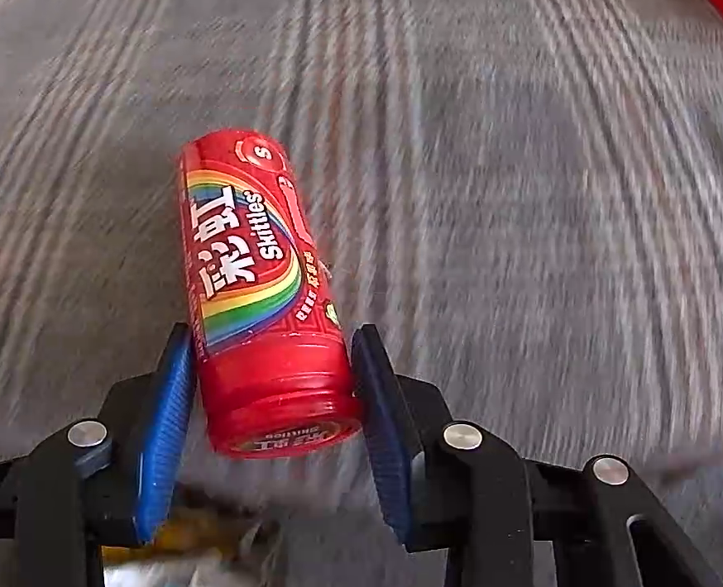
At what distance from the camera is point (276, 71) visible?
8.42 inches

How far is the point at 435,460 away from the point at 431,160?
13.7 centimetres

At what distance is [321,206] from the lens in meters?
0.184

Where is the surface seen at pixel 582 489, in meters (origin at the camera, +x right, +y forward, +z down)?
(0.037, 0.074, 0.033)

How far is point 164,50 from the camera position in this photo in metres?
0.224

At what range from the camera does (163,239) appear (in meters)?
0.179

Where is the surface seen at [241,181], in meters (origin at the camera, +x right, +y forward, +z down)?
(-0.031, 0.128, -0.029)

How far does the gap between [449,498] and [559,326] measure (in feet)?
0.351

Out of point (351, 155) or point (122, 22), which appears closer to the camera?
point (351, 155)

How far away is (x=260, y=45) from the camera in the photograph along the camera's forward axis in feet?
0.728

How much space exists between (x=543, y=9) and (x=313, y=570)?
0.273 metres

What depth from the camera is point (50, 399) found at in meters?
0.154

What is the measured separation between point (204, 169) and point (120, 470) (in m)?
0.088

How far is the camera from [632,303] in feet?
0.546

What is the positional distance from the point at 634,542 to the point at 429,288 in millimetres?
116

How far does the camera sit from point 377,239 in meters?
0.178

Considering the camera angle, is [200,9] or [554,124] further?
[200,9]

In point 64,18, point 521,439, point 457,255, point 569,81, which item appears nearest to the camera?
point 521,439

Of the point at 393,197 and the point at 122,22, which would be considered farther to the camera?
the point at 122,22

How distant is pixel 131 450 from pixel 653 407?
0.158 metres

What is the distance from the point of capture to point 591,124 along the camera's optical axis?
0.198 metres

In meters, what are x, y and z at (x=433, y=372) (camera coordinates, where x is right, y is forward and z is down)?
(0.023, 0.160, 0.025)

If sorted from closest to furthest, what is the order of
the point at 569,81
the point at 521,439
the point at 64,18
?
1. the point at 521,439
2. the point at 569,81
3. the point at 64,18
